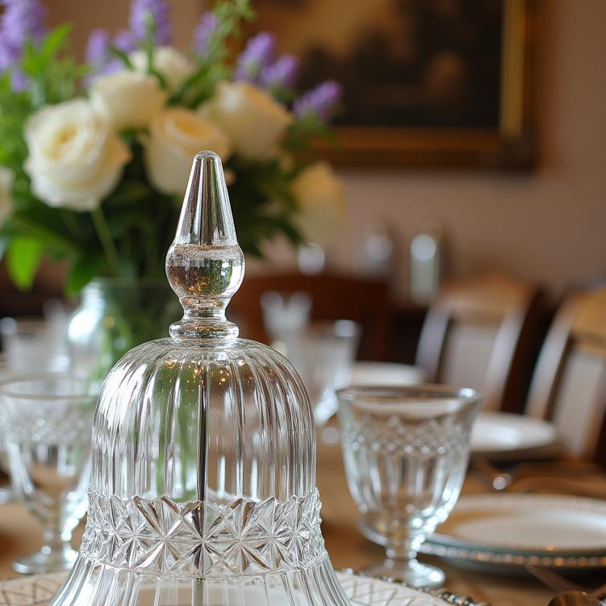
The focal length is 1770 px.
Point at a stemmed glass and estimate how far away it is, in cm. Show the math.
Location: (407, 465)
Opposite edges: (403, 579), (408, 388)
Span in the image = √((408 − 403)² + (579 − 388)²) = 191 px
True span ≈ 11.8 cm
Distance from the camera = focal length × true span ÷ span in the image = 1770 × 11.8 ÷ 191 = 109.4 cm
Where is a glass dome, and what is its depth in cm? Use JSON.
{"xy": [204, 499], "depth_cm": 84.6}
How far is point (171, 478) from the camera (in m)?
0.852
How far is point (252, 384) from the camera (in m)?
0.865
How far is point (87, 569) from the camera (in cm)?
86.6
